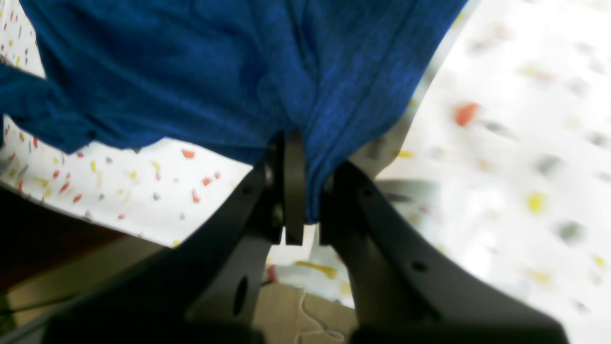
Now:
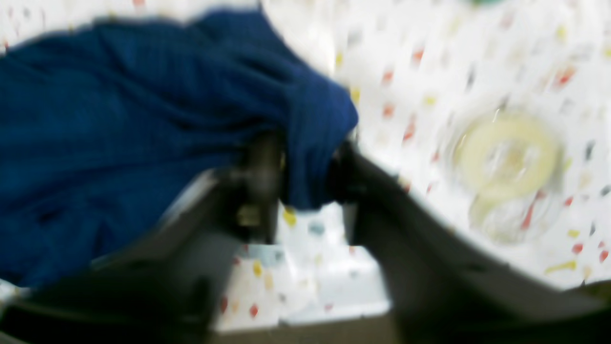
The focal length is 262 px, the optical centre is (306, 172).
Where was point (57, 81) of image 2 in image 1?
out of view
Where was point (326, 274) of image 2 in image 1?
[548, 299]
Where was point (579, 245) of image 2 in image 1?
out of view
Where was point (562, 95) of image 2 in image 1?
out of view
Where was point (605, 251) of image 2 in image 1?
out of view
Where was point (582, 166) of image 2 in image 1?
out of view
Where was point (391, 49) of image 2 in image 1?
out of view
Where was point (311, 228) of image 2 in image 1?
[562, 227]
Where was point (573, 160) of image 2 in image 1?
out of view
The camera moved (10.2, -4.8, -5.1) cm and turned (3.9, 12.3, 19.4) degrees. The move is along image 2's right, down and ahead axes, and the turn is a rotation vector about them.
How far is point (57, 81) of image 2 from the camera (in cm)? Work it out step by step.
Match in image 1: out of view, so can't triangulate
Estimated depth ≈ 17.5 cm
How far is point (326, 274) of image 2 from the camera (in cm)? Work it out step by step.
Match in image 1: (548, 299)
Lens distortion: small
Without the rotation = (548, 299) rotated by (-3.9, -12.3, -19.4) degrees = (490, 231)
Shift in x = 490 − 326 = 164 px
Pixels from centre = 490 − 306 = 184 px
Depth = (focal length × move right − pixels from centre × move ahead) ÷ shift = (262 × 10.2 − 184 × (-5.1)) ÷ 164 = (2672.4 − (-938.4)) ÷ 164 = 3610.8 ÷ 164 = 22.0 cm
